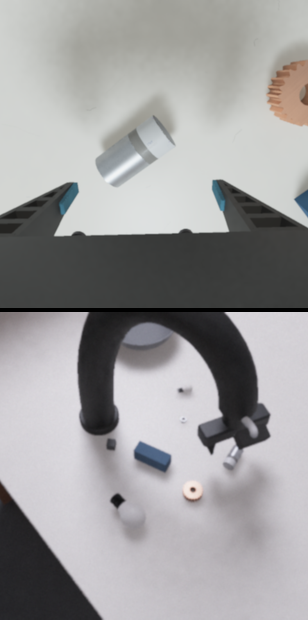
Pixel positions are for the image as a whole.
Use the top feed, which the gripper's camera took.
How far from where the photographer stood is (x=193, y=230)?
0.20 metres

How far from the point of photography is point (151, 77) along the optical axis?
0.17 meters

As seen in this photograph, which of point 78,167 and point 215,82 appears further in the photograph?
point 78,167

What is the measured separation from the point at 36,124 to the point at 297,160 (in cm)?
19.5

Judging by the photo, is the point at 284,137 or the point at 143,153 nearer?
the point at 143,153

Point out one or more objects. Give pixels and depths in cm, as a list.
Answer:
- battery [134,152]: 15.6 cm

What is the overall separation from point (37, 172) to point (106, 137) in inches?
2.34

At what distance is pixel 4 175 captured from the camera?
0.627 feet

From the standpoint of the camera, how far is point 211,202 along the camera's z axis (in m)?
0.19

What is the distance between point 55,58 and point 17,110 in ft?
0.15

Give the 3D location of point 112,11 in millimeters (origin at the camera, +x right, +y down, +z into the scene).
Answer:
(-26, -89, 156)

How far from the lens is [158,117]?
17.5 cm

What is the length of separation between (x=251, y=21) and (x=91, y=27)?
0.10 metres

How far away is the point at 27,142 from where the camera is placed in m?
0.18

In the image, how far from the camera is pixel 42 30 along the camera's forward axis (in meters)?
0.16

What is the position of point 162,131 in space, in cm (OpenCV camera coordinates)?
(0.5, -1.4, 15.2)

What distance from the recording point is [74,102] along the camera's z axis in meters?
0.17
